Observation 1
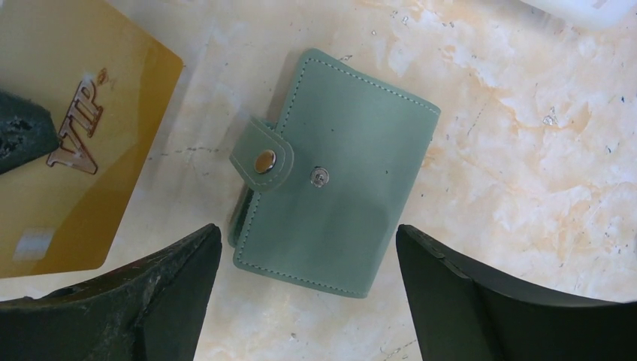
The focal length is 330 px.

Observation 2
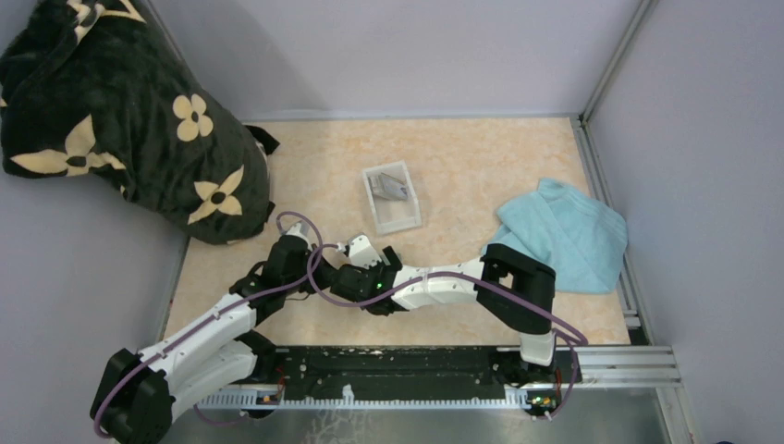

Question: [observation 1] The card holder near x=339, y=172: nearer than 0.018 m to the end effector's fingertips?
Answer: No

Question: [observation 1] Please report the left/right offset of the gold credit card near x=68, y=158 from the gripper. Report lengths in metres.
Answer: Left 0.071 m

